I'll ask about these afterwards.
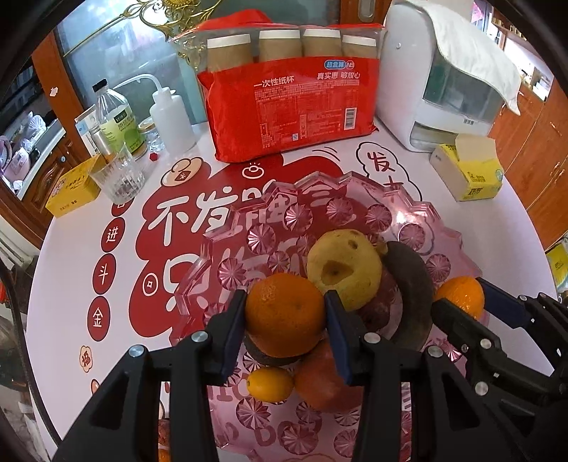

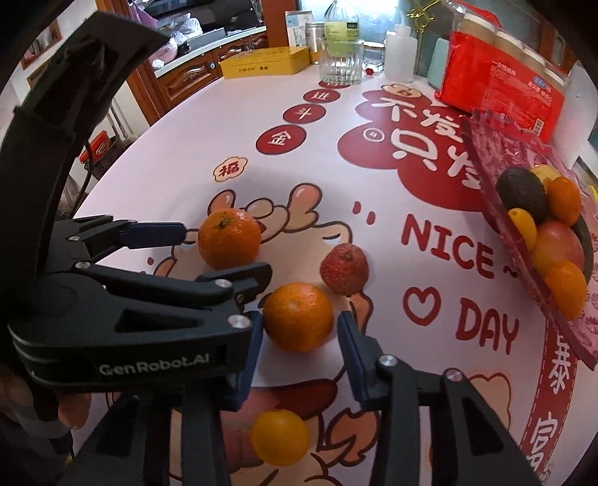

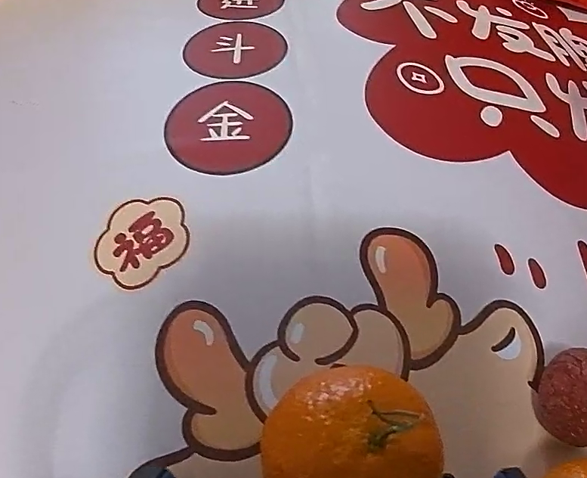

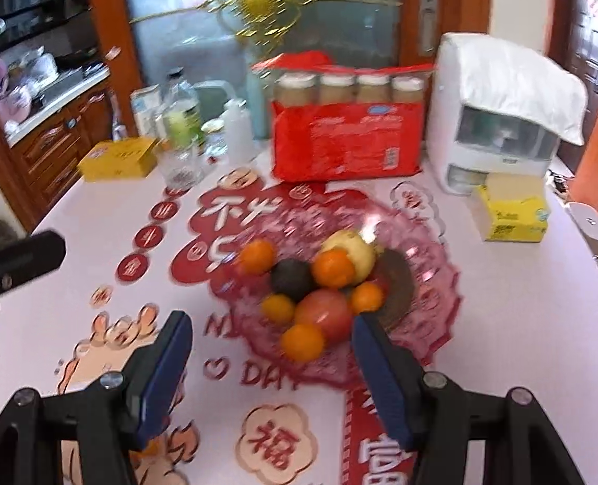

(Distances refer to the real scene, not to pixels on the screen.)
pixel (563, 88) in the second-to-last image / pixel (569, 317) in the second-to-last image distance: 0.182 meters
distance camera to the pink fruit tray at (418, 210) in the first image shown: 0.192 meters
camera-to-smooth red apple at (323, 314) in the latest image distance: 0.327 meters
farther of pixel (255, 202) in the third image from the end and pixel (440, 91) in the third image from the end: pixel (440, 91) in the third image from the end
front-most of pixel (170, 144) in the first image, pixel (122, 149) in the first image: pixel (122, 149) in the first image
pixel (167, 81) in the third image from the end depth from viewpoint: 0.789 meters
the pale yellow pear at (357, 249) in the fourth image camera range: 0.384 meters
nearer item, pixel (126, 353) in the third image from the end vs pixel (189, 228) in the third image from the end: pixel (126, 353) in the third image from the end
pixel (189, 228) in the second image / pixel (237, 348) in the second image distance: 0.156 meters
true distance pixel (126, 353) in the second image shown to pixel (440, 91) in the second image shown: 0.482 meters
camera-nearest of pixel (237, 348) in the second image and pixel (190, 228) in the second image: pixel (237, 348) in the second image
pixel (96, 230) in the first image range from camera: 0.279 meters
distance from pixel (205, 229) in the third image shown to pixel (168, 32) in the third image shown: 0.155 meters
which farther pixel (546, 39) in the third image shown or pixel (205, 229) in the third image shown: pixel (546, 39) in the third image shown
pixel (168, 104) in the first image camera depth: 0.273 meters
